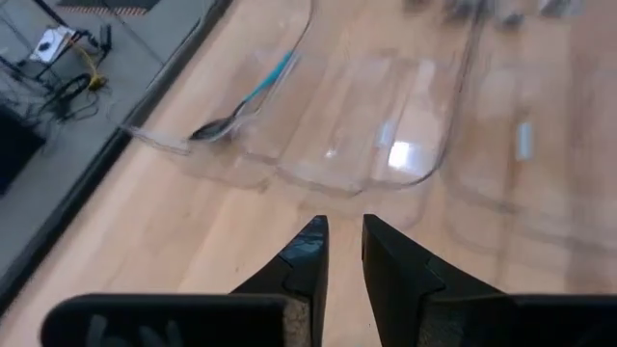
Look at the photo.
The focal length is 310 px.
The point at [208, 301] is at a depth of 35 millimeters.
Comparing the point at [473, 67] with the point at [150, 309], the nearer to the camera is the point at [150, 309].
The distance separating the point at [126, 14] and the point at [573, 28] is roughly 3392 millimeters.
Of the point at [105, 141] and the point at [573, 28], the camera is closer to the point at [573, 28].
